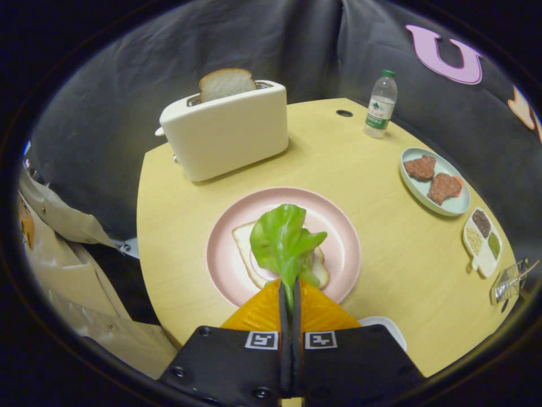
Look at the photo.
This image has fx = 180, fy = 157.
distance from camera to the point at <337, 167>: 35.2 cm
the boxy cream toaster near <227, 133> camera range: 28.0 cm
front-most of the point at <398, 241>, the point at <304, 143>: the point at <398, 241>
depth to the point at <286, 194>: 28.3 cm
the point at <241, 90> camera depth: 25.7 cm
distance from camera to the point at <424, 199>: 24.7 cm
depth reading for the point at <191, 256>: 26.5 cm
